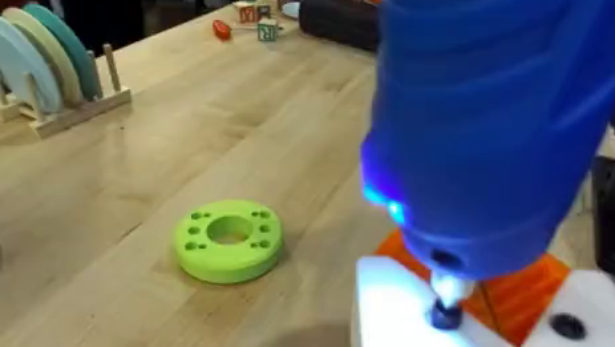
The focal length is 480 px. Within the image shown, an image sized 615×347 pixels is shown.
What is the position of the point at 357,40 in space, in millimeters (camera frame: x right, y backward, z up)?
(87, -832, 226)

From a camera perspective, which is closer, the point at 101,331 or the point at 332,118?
the point at 101,331

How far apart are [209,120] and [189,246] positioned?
0.248 metres

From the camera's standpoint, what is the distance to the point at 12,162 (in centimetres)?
51.4

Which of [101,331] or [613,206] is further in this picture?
[613,206]

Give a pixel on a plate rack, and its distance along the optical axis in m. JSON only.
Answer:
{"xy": [45, 124], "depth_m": 0.554}

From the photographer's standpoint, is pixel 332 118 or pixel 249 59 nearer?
pixel 332 118

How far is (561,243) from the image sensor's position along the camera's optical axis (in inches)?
16.89

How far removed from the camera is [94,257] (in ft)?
1.314

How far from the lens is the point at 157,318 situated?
349mm

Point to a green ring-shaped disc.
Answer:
[230,239]

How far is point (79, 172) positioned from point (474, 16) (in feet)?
1.617

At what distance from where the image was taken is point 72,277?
0.382 m

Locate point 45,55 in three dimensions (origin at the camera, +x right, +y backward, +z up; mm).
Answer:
(-276, -535, 124)

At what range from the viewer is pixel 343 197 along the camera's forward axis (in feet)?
1.568

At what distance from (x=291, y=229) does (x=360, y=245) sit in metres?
0.064

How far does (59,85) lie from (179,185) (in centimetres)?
18.8

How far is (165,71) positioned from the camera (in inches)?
28.76

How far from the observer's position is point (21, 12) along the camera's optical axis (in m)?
0.547
